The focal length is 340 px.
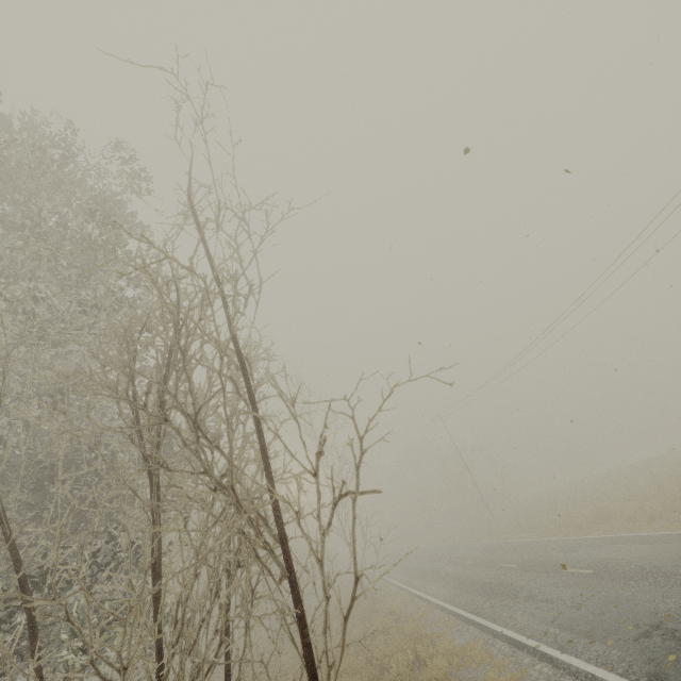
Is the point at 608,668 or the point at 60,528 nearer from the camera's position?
the point at 60,528

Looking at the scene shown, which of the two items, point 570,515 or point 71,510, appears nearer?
point 71,510

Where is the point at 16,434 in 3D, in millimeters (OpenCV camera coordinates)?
(-9055, 2632, 9516)

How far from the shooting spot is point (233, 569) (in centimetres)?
401

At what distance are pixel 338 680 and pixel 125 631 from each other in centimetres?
1227

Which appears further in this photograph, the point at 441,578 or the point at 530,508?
the point at 530,508

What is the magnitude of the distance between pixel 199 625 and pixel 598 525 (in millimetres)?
20956

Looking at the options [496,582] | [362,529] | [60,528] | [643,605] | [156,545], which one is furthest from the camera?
[362,529]

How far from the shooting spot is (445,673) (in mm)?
8008

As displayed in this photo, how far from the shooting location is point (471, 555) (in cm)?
2148

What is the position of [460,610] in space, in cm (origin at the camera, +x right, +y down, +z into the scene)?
(452, 1018, 1285)

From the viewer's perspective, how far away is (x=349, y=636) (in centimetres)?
1614

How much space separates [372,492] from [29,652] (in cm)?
772

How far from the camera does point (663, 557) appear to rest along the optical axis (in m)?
9.76

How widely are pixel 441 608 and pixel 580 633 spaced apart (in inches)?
320

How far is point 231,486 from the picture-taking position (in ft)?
11.3

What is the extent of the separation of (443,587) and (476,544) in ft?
35.5

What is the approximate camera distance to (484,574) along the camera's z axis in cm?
1596

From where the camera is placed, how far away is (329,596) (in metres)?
3.06

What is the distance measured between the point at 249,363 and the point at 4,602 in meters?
5.98

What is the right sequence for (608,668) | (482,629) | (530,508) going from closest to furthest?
(608,668) → (482,629) → (530,508)
